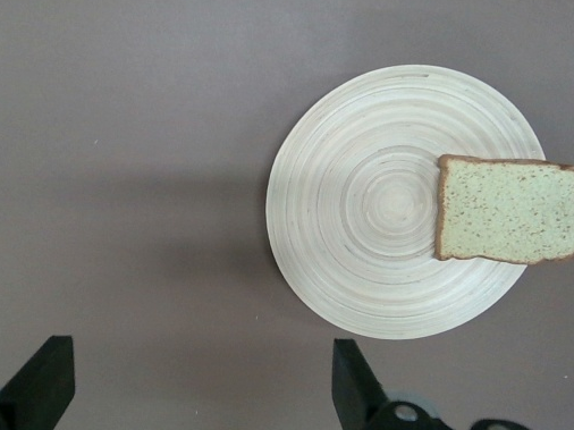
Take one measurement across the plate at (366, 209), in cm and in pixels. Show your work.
Actual size ≈ 30.1 cm
Opposite edges: (375, 337), (426, 65)
Size in the image = √((426 - 375)² + (337 - 65)²) = 277 px
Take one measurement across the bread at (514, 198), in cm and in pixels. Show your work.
Actual size ≈ 11.0 cm
Opposite edges: (511, 263), (517, 160)
Size in the image = √((517 - 511)² + (263 - 160)²) = 103 px
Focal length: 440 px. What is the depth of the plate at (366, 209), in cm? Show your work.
Distance from the camera = focal length × actual size / size in the image = 440 × 30.1 / 277 = 47.8 cm
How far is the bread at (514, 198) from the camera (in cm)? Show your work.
Distance from the camera = focal length × actual size / size in the image = 440 × 11.0 / 103 = 47.0 cm
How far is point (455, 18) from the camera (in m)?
0.466
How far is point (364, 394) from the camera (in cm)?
11.4
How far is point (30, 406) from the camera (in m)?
0.119
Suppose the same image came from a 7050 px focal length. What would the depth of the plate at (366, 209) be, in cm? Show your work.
Distance from the camera = focal length × actual size / size in the image = 7050 × 30.1 / 277 = 766.1 cm
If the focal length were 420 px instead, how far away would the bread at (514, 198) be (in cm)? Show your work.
Distance from the camera = focal length × actual size / size in the image = 420 × 11.0 / 103 = 44.9 cm
